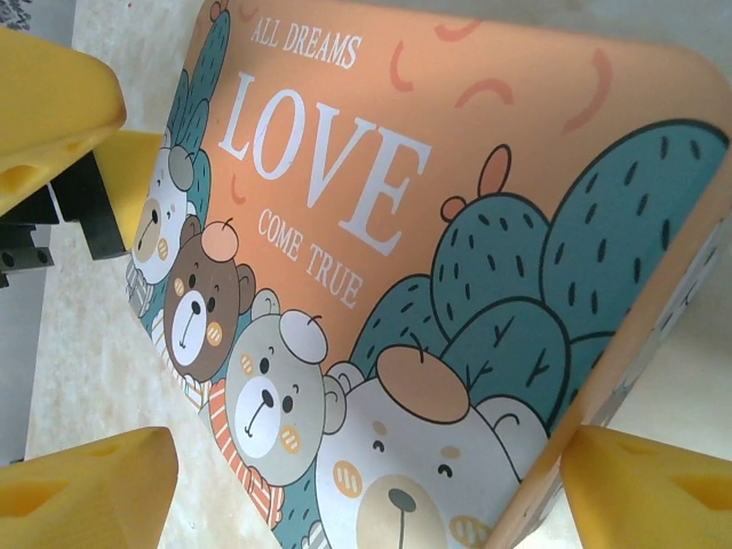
Operator: Of the point at (379, 405) and the point at (203, 383), which has the smaller depth?
Robot: The closer one is the point at (379, 405).
Operator: Of the point at (631, 319) and the point at (448, 54), which has the smaller depth?
Robot: The closer one is the point at (631, 319).
Operator: Of the point at (604, 233) and the point at (310, 109), which has the smaller depth?
Robot: The closer one is the point at (604, 233).
Operator: Now find how far the point at (310, 109) is from the point at (379, 405).
Robot: roughly 0.076 m
Operator: Work out how far the point at (203, 383) is from the point at (604, 233).
Robot: I get 0.123 m.
